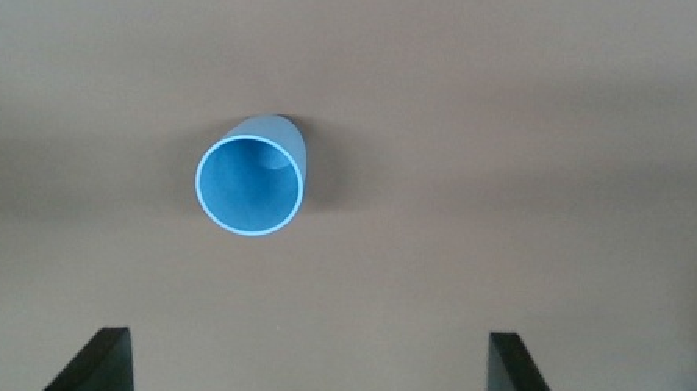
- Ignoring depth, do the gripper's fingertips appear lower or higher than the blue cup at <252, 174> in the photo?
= lower
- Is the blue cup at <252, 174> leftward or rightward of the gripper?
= left
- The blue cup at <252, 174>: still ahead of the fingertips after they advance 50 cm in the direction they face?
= nope
